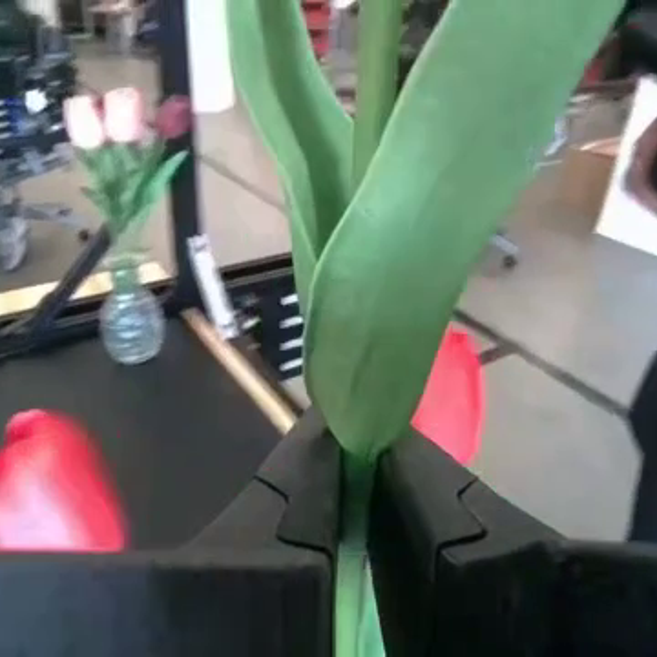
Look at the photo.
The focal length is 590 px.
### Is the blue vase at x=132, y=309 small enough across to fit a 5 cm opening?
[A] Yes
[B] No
B

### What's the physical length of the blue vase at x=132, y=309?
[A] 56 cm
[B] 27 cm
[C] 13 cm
C

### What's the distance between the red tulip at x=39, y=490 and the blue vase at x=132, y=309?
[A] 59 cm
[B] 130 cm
A

